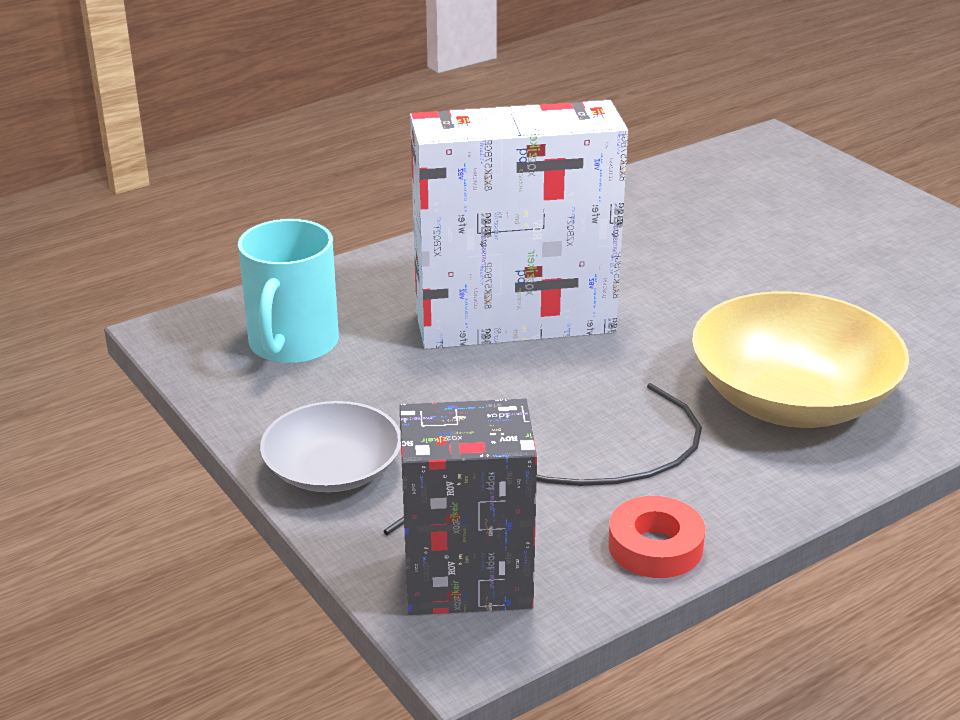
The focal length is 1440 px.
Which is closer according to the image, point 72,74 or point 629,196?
point 629,196

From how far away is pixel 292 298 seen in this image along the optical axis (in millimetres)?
1192

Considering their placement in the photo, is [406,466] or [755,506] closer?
[406,466]

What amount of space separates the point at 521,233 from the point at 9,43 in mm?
2563

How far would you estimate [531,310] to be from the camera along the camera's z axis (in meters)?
1.237

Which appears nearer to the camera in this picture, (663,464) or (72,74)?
(663,464)

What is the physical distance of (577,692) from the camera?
2.176 metres

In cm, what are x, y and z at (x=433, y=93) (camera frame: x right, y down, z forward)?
(-13.2, -75.5, 409.0)

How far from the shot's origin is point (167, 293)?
3165 mm

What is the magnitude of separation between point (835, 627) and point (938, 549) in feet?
0.931

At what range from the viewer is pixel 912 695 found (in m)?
2.170

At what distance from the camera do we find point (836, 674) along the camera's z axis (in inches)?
86.86

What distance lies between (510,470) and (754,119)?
125.92 inches

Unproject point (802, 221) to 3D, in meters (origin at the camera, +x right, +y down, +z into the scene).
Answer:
(0.321, -0.138, 1.437)

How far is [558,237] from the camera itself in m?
1.202

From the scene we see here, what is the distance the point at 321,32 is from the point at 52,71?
780 mm

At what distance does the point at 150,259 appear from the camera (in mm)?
3292

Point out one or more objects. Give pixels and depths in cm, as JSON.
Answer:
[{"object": "box", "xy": [468, 505], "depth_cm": 91.9}]
